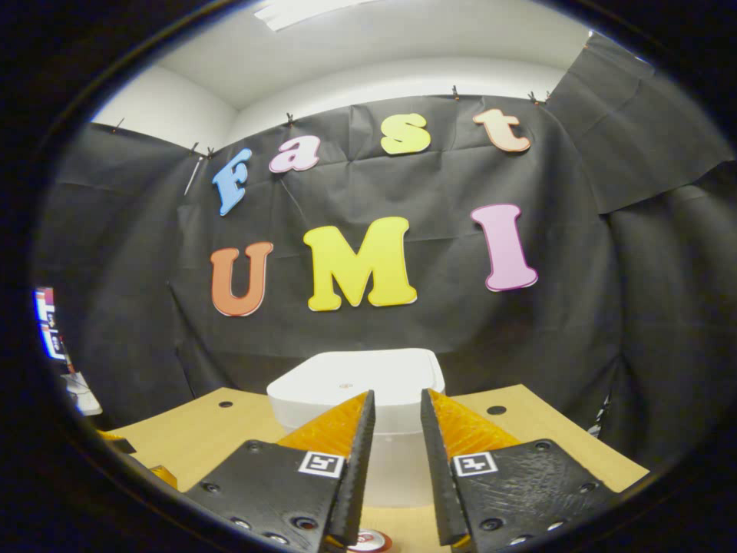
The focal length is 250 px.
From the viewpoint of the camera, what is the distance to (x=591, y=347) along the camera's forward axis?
527mm

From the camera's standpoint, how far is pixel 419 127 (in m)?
0.781

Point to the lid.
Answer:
(355,380)

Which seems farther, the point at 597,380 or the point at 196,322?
the point at 196,322

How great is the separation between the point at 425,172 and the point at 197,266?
1.021 metres

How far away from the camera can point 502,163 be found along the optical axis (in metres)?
0.671

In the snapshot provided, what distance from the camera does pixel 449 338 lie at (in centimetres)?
67.3

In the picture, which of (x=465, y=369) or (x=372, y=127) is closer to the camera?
(x=465, y=369)

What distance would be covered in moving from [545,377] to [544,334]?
0.581 feet

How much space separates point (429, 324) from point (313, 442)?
65.3 centimetres

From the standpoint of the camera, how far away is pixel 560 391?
552 mm

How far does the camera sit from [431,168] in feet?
2.476

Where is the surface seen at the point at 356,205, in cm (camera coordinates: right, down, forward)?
(-4.4, -26.9, 79.3)

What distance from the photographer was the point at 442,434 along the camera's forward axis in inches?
3.22

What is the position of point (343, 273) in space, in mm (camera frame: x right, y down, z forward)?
(-79, -12, 769)

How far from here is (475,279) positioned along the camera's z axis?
0.664m

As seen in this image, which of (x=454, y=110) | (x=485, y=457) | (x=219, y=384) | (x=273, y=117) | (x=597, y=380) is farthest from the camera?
(x=273, y=117)

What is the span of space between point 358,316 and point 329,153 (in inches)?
28.17
